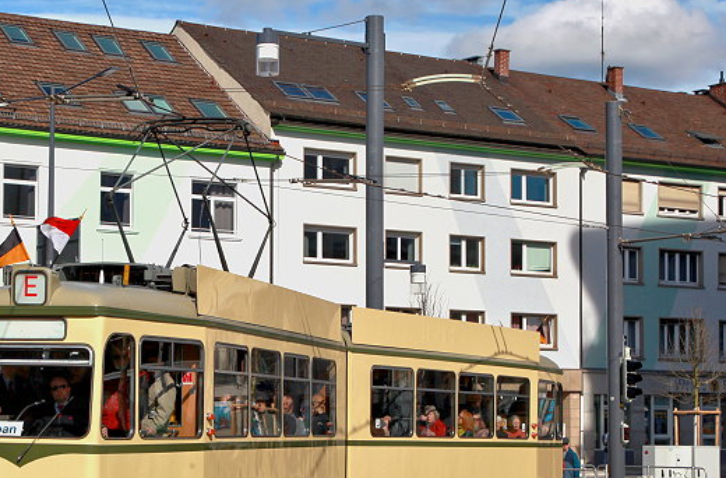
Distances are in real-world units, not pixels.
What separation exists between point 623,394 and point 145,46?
26877mm

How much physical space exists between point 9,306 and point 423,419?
29.1ft

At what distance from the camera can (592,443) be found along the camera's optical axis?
5647cm

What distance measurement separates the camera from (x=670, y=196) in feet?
197

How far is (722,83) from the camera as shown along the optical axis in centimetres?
6963

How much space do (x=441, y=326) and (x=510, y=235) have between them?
3325cm

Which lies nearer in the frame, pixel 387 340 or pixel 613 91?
pixel 387 340

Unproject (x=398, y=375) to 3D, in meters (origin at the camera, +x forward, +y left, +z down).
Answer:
(21.50, -0.47, 1.79)

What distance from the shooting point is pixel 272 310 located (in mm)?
17537

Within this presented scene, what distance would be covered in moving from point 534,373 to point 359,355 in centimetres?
591

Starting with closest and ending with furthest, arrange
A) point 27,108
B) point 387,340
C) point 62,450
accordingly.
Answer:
point 62,450, point 387,340, point 27,108

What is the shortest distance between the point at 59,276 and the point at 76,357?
771 millimetres

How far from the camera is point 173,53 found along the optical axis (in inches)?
2122

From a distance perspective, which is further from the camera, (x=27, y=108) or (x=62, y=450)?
(x=27, y=108)

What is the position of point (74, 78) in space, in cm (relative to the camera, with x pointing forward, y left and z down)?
(4870, 866, -481)

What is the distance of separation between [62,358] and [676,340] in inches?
1864

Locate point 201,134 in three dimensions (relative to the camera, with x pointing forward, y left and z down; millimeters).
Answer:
(22937, 2272, -1467)

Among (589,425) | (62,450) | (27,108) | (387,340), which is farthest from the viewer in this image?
(589,425)

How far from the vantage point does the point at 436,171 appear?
54.2 metres

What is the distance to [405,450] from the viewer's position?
70.7ft

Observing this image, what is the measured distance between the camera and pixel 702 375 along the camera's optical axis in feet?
190

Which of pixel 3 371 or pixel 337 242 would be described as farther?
pixel 337 242

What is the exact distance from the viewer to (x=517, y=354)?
996 inches
